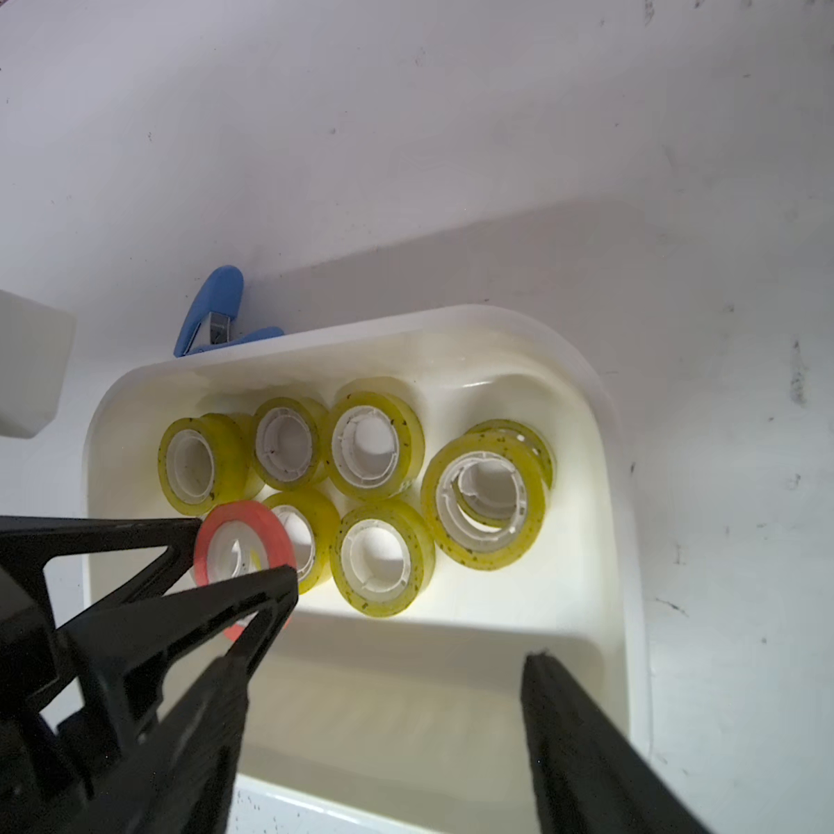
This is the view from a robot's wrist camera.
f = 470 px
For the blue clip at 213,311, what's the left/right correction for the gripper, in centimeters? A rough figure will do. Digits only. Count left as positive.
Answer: +10
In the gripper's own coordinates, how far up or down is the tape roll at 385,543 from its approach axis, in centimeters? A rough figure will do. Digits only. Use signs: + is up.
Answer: -7
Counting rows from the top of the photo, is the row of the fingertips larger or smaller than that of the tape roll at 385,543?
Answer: larger
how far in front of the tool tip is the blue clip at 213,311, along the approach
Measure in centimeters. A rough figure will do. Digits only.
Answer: 20
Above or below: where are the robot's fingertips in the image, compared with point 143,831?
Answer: above
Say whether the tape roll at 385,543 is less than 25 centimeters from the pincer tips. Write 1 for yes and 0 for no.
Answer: 1
